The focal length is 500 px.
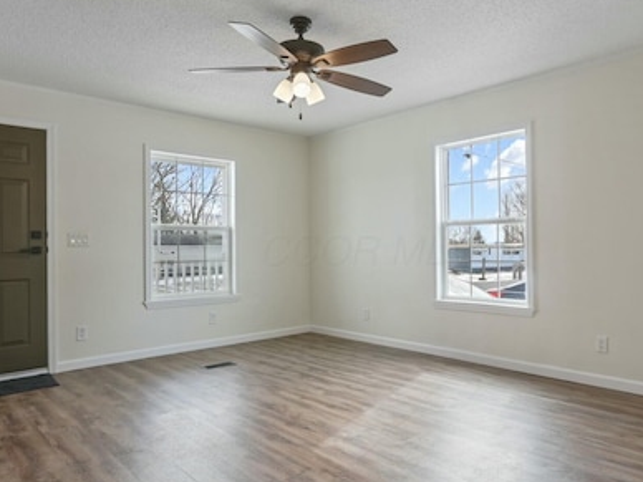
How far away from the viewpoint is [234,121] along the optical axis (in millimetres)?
5826

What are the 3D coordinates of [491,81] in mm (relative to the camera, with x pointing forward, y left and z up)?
(4299, -1523, 1413)

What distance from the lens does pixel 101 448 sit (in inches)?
115

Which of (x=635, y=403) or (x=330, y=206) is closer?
(x=635, y=403)

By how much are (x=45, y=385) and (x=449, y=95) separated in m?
4.38

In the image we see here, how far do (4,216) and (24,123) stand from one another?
831 mm

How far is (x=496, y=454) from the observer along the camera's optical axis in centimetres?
258

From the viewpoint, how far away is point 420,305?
5172 millimetres

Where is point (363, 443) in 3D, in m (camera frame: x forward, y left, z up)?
(2.81, -0.25, -1.16)

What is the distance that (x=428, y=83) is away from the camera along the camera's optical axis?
4.36 meters

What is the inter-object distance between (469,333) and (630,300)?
1.52 metres

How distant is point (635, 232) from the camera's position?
3508mm

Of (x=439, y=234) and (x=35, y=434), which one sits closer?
(x=35, y=434)

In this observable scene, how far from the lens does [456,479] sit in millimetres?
2326

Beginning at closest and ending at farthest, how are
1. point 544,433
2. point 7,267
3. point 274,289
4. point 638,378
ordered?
point 544,433 → point 638,378 → point 7,267 → point 274,289

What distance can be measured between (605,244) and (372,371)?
2224 millimetres

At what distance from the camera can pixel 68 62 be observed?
4.04 metres

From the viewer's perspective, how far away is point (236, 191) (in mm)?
5934

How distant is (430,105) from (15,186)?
3.90 m

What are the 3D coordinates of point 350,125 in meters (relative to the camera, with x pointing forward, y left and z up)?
(5.94, -0.37, 1.38)

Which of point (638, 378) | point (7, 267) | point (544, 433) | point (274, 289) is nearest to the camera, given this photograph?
point (544, 433)

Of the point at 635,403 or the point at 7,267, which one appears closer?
the point at 635,403

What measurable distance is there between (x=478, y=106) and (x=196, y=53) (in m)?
2.54
